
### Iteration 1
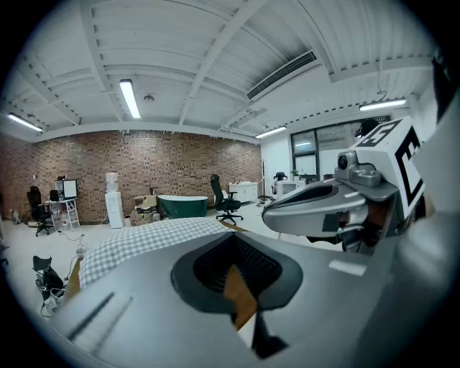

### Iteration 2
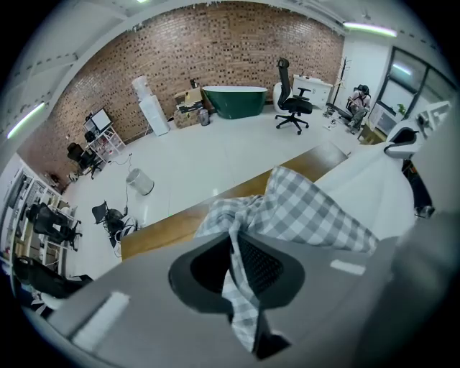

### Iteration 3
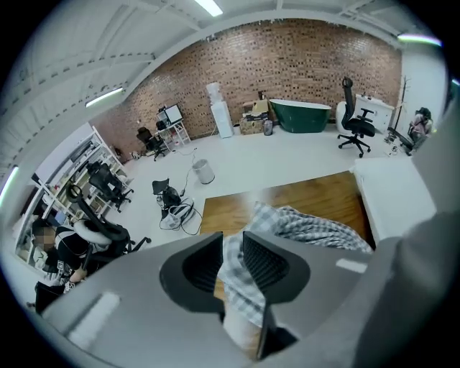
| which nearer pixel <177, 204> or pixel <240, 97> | pixel <177, 204> |
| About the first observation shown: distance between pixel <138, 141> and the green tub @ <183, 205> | 229 cm |
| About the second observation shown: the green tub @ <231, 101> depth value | 189 cm |
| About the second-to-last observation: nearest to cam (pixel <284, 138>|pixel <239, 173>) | pixel <239, 173> |
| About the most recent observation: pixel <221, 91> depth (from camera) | 233 cm |
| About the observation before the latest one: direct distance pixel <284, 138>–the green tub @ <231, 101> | 126 cm |
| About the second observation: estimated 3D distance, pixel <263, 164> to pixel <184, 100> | 206 cm |
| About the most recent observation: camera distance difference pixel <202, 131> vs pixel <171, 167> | 78 cm |
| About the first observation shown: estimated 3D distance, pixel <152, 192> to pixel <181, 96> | 257 cm |
